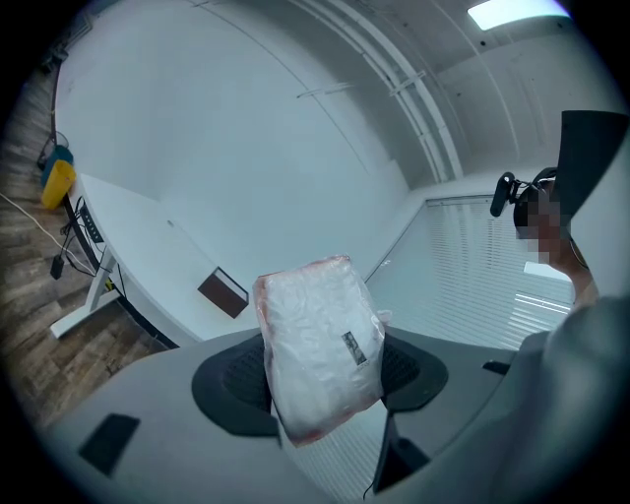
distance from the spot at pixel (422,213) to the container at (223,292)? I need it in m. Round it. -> 1.55 metres
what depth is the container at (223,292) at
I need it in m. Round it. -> 0.57 metres
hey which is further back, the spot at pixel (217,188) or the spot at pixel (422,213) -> The spot at pixel (422,213)
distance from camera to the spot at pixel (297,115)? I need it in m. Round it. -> 0.94 metres
